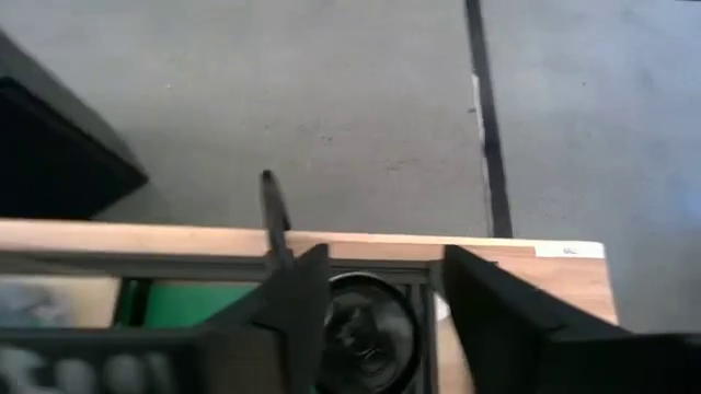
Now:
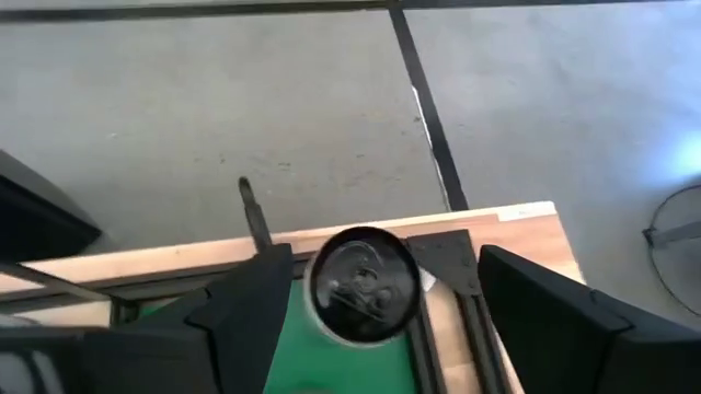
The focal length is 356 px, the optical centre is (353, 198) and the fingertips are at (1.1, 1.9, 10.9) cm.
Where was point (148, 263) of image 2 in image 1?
[165, 242]
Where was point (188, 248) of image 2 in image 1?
[202, 233]
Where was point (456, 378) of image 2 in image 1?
out of view
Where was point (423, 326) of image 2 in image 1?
[428, 362]
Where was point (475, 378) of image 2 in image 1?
out of view
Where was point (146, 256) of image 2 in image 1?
[161, 236]
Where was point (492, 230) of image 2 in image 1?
[525, 265]
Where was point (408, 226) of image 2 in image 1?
[435, 245]
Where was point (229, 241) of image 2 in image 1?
[242, 231]
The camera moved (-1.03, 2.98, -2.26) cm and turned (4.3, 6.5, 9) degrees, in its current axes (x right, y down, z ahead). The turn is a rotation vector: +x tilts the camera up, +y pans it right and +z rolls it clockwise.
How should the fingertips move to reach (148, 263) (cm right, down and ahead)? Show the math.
Same point in image 1: (165, 242)
Lens distortion: small
Corrected for the turn = (165, 242) rotated by (-4.3, -6.5, -9) degrees = (119, 308)
Shift in y = 308 − 263 = 45 px
Pixels from centre = 308 − 198 = 110 px
Depth = (focal length × move down − pixels from centre × move ahead) / shift = (356 × 2.98 − 110 × (-2.26)) / 45 = (1060.88 − (-248.6)) / 45 = 1309.48 / 45 = 29.1 cm
Right of the camera ≈ -17.0 cm
Down from the camera ≈ 5.4 cm
From the fingertips = (right, down, depth) − fingertips = (-17.0, 5.4, 29.1) − (1.1, 1.9, 10.9) = (-18.1, 3.5, 18.2) cm
Is that point where the fingertips would close? no
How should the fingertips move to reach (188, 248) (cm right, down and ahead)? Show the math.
Same point in image 1: (202, 233)
Lens distortion: small
Corrected for the turn = (202, 233) rotated by (-4.3, -6.5, -9) degrees = (160, 291)
Shift in y = 291 − 248 = 43 px
Pixels from centre = 291 − 198 = 93 px
Depth = (focal length × move down − pixels from centre × move ahead) / shift = (356 × 2.98 − 93 × (-2.26)) / 43 = (1060.88 − (-210.18)) / 43 = 1271.06 / 43 = 29.6 cm
Right of the camera = (x − centre x) × depth / focal length = (188 − 353) × 29.6 / 356 = -13.7 cm
Down from the camera = (y − centre y) × depth / focal length = (248 − 198) × 29.6 / 356 = 4.2 cm
From the fingertips = (right, down, depth) − fingertips = (-13.7, 4.2, 29.6) − (1.1, 1.9, 10.9) = (-14.8, 2.3, 18.7) cm
Is that point where the fingertips would close? no
